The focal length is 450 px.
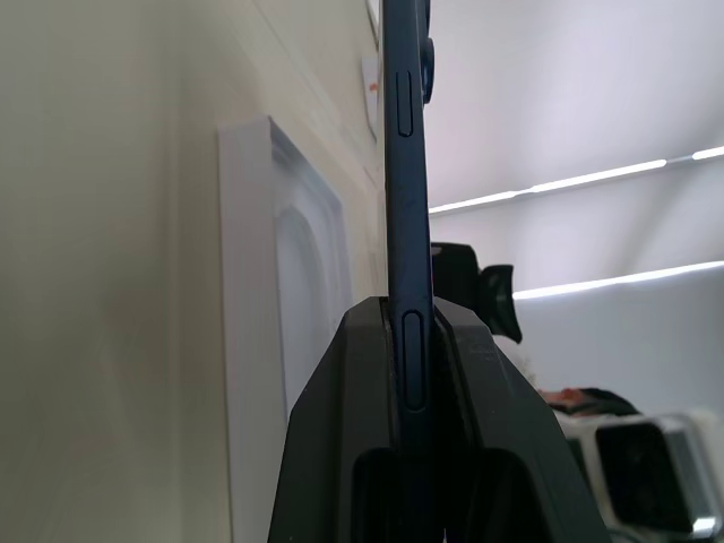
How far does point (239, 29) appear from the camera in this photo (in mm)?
211

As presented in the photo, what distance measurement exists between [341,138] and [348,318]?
12.45 inches

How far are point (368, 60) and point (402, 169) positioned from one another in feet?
1.675

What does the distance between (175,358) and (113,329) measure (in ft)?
0.075

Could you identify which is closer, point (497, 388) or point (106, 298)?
point (497, 388)

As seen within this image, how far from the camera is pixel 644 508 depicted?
0.174 metres

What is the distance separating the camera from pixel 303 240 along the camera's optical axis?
0.795 ft

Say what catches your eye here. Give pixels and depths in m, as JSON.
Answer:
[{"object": "phone", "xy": [405, 170], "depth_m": 0.087}]

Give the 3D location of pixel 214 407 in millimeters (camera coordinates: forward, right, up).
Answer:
(140, -46, -42)

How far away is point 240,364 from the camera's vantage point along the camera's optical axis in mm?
157

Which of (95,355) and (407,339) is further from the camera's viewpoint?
(95,355)

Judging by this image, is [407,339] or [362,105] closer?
[407,339]

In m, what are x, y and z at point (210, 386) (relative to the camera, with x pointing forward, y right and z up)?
(0.140, -0.047, -0.035)

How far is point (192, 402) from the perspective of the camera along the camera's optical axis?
0.130 meters

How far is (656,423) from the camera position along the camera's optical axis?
0.581 feet

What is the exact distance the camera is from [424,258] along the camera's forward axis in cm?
8.3

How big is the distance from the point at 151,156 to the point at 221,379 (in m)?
0.073

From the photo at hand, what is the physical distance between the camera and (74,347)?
0.318 ft
